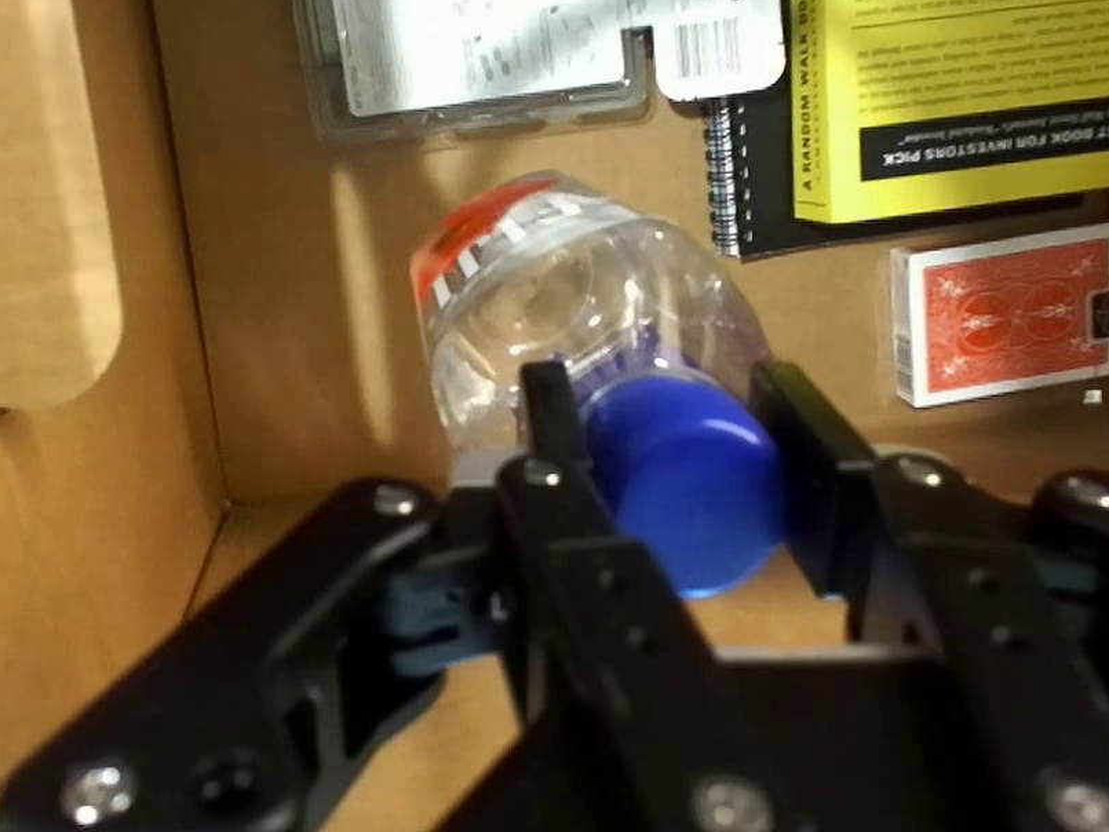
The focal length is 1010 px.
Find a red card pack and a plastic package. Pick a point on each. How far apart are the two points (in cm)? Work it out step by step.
Red card pack: pixel (1011, 303), depth ≈ 41.4 cm
Plastic package: pixel (350, 120), depth ≈ 36.7 cm
Gap in the image plane ≈ 27.2 cm
Depth gap = 41.4 - 36.7 = 4.7 cm
Distance = √(gap in the image plane² + depth gap²) = √(27.2² + 4.7²) = 27.6 cm
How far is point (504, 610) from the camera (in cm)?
12.2
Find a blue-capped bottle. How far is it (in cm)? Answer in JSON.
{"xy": [565, 278], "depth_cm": 19.7}
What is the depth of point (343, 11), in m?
0.36
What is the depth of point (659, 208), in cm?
40.8
